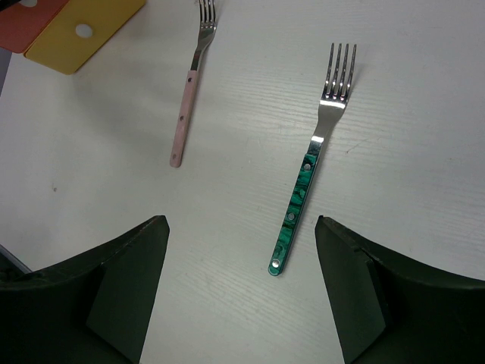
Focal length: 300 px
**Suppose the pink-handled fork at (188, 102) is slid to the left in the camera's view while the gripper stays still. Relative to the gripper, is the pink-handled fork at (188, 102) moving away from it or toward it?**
Away from it.

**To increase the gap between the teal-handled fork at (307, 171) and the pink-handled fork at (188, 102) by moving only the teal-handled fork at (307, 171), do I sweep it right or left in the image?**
Right.

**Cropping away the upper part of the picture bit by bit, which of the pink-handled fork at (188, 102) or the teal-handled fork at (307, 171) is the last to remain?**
The teal-handled fork.

